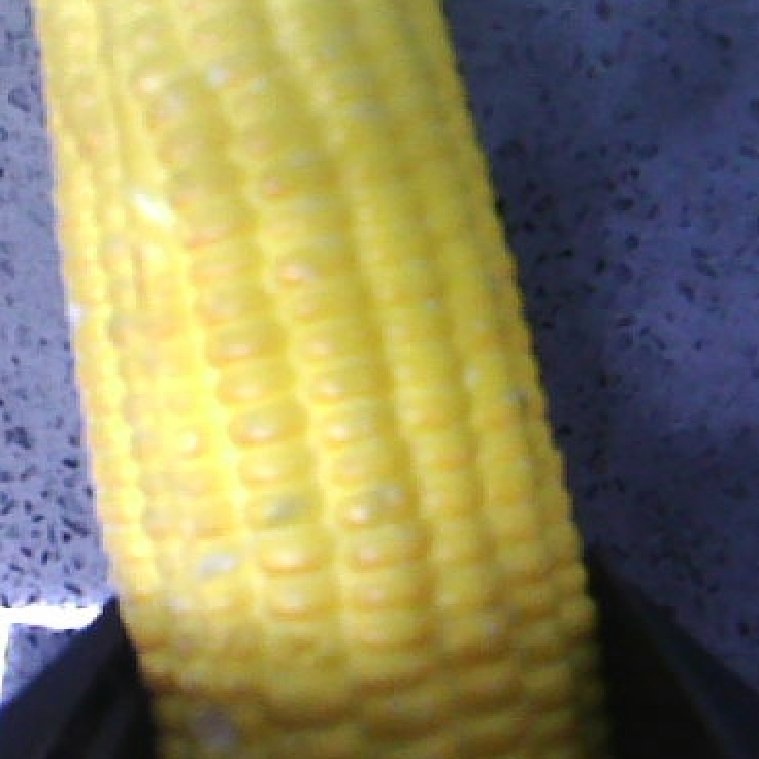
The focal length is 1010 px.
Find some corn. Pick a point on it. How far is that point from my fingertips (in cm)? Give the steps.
Where the fingertips would meet: pixel (380, 662), depth ≈ 11.7 cm
Corn: pixel (335, 510), depth ≈ 8.3 cm
Forward = object depth − fingertip depth = 8.3 − 11.7 = -3.4 cm
Right of the fingertips ≈ -0.5 cm
Down from the fingertips ≈ -2.2 cm
Total distance = √(forward² + right² + down²) = √((-3.4)² + (-0.5)² + (-2.2)²) = 4.1 cm
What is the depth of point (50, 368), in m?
0.137
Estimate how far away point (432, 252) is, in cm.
8.8
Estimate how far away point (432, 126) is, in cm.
9.2
